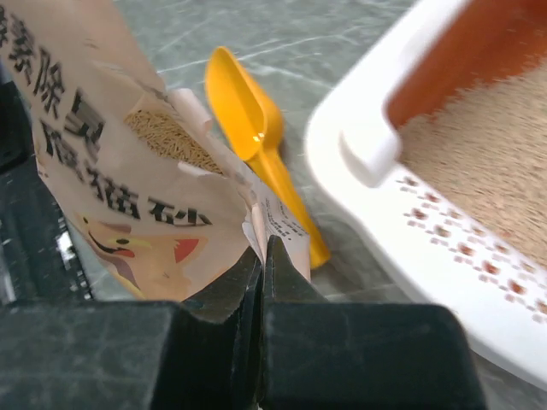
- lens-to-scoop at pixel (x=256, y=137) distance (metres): 0.308
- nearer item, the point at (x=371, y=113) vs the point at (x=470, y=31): point at (x=371, y=113)
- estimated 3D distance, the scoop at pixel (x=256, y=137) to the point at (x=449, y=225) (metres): 0.180
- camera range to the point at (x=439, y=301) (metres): 0.183
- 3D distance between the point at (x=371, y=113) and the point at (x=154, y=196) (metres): 0.136
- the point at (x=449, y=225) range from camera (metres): 0.198
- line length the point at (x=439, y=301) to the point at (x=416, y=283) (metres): 0.015
